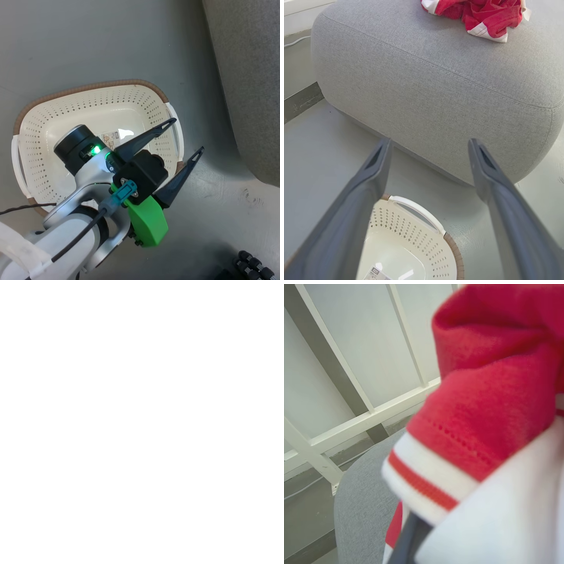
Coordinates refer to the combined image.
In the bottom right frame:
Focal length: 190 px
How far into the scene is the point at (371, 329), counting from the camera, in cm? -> 70.9 cm
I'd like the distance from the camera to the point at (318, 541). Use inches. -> 22.5 in
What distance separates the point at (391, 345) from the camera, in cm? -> 76.0 cm
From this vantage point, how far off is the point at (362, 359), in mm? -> 735 mm
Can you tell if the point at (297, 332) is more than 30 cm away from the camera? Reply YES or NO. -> YES
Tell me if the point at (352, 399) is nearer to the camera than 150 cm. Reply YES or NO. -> YES
